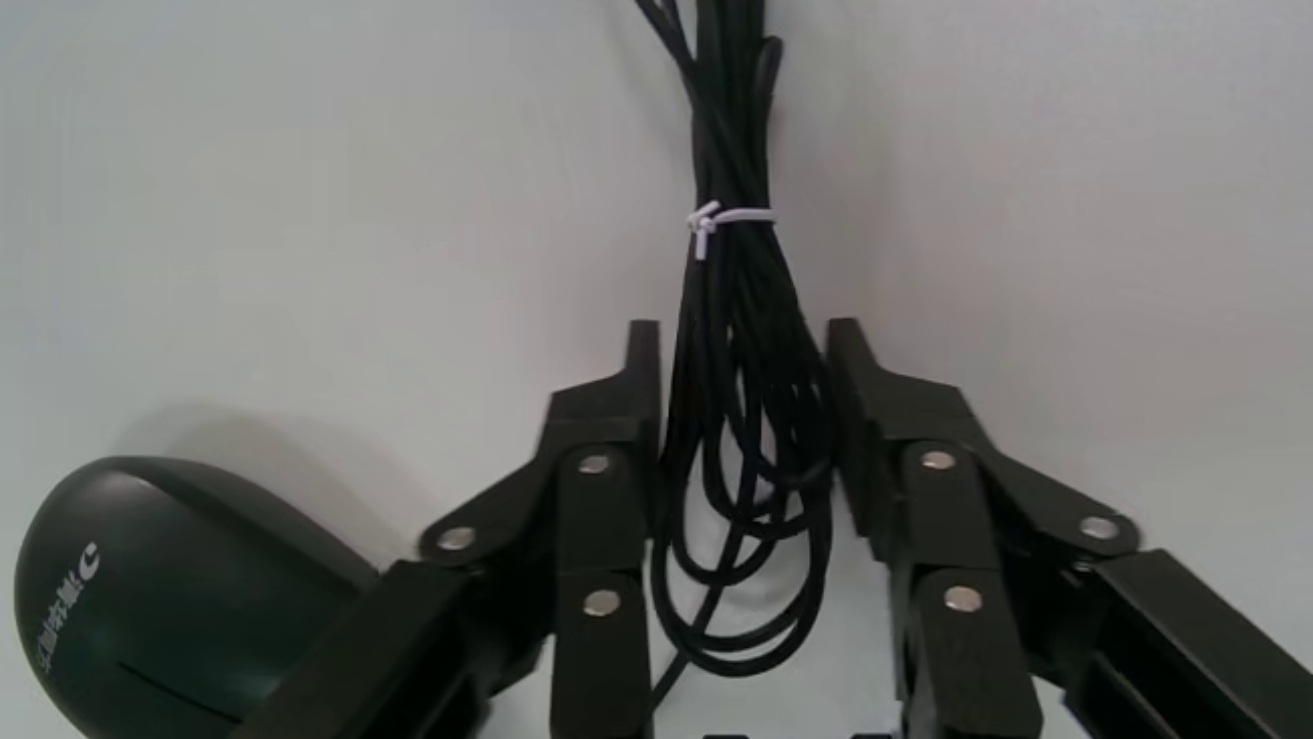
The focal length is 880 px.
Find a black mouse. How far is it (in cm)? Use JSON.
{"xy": [184, 582], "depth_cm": 19.9}
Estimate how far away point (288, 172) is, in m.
0.22
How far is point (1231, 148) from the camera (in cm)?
16.1
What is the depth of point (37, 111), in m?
0.24
